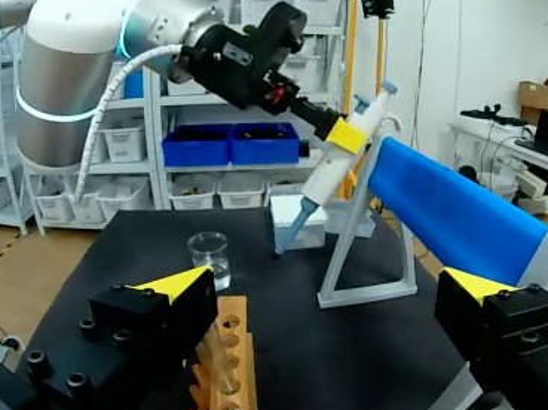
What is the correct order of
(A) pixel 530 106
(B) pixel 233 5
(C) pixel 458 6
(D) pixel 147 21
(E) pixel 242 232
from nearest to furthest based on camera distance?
(D) pixel 147 21 → (E) pixel 242 232 → (B) pixel 233 5 → (C) pixel 458 6 → (A) pixel 530 106

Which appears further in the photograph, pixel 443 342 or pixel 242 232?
pixel 242 232

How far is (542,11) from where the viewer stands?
198.2 centimetres

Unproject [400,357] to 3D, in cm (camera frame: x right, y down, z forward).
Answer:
(15.7, 21.0, 36.1)

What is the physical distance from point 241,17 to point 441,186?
71.09 inches

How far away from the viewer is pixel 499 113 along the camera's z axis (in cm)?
244.5

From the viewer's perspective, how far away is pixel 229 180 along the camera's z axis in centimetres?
224.9

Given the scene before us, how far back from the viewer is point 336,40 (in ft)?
6.352

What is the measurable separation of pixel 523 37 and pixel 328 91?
2320mm

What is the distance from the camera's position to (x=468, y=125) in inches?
76.73

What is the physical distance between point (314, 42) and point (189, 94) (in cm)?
81.0

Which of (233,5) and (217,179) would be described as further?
(217,179)

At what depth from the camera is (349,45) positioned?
158.4 centimetres

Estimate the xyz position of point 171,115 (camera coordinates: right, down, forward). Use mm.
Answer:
(-795, -649, 2224)

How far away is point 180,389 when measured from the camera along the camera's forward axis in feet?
1.093

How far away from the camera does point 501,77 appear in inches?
90.49

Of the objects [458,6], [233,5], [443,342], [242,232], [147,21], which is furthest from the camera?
[458,6]

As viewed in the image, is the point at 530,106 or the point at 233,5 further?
the point at 530,106

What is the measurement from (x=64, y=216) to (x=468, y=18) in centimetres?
378.3

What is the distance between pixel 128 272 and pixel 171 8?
1.552 feet

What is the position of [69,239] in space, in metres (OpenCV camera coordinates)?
(-1.594, 0.320, 2.037)

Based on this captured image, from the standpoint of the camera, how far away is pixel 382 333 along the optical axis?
0.406 metres

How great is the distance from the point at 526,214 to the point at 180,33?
324 mm
